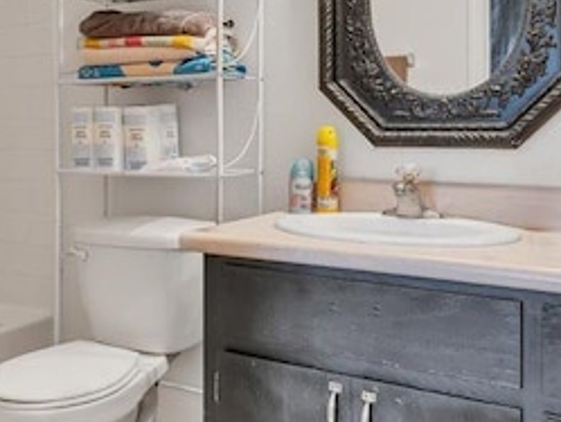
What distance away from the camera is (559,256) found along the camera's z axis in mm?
1417

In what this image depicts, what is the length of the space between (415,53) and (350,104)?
0.22 meters

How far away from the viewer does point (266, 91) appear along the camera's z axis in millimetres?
2099

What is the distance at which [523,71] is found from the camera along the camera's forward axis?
5.79 feet

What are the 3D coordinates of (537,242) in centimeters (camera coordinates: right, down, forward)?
(55, 6, 159)

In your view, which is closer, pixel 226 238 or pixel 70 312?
pixel 226 238

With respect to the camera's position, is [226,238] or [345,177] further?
[345,177]

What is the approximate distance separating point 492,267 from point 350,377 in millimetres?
389

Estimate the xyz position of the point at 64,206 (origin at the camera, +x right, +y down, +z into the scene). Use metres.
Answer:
(-0.79, -0.02, 2.46)

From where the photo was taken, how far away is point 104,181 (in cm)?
237

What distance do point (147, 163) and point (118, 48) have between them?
14.1 inches

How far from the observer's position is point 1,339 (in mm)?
2305

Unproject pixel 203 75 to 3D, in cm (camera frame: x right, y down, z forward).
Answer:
(-22, -39, 194)

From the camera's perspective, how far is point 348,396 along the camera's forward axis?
4.99 feet

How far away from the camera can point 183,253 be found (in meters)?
2.01

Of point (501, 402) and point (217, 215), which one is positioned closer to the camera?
point (501, 402)

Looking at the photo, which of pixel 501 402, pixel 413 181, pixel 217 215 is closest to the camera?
pixel 501 402

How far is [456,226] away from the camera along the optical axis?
5.80 ft

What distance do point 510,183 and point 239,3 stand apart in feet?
3.12

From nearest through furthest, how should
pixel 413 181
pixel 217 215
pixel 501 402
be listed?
pixel 501 402, pixel 413 181, pixel 217 215

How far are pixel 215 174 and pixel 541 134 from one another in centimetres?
86

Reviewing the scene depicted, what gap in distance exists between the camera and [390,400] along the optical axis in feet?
4.86

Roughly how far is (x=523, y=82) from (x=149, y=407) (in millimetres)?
1386
